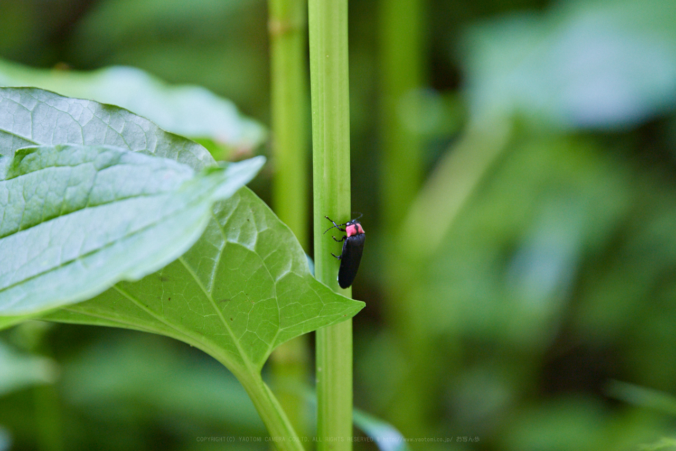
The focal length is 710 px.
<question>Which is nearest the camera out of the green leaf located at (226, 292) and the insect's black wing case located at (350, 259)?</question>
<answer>green leaf</answer>
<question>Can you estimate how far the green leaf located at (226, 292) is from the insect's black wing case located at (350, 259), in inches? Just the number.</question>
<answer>1.1</answer>
